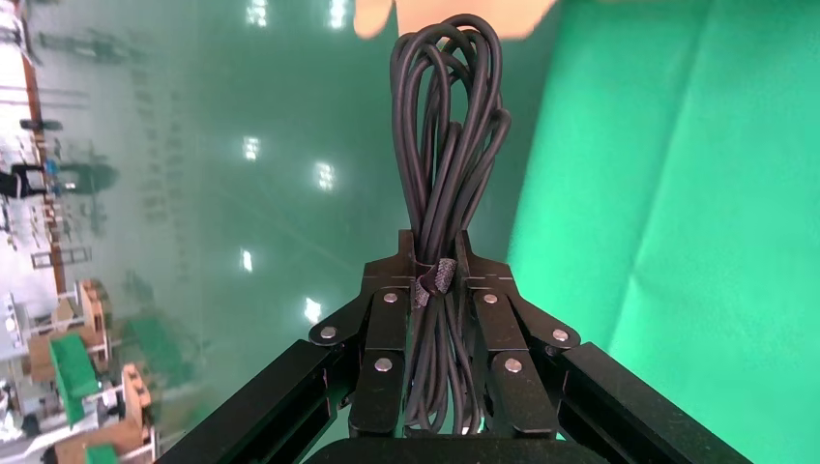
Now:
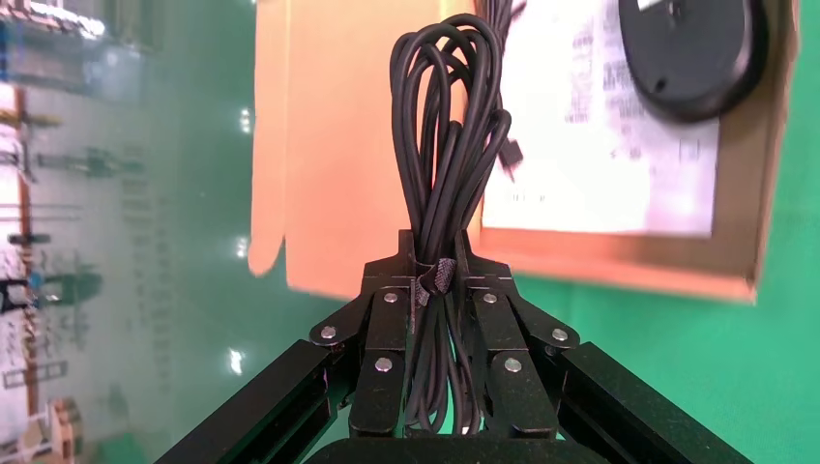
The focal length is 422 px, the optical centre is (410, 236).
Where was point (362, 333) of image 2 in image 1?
on the gripper
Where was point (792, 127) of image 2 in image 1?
out of view
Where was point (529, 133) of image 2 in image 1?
out of view
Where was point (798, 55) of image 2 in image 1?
out of view
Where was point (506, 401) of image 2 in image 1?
on the gripper
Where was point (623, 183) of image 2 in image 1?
out of view
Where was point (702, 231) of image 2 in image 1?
out of view
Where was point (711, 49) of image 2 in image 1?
out of view
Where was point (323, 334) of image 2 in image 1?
on the gripper
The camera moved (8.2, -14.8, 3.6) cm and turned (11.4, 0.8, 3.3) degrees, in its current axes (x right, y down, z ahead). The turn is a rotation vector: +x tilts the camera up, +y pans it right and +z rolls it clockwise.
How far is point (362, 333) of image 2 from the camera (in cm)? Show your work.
Same point in image 1: it moves with the camera, so can't triangulate
Depth ≈ 11.2 cm
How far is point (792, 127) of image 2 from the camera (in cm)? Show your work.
Same point in image 1: out of view, so can't triangulate
Depth ≈ 20.0 cm
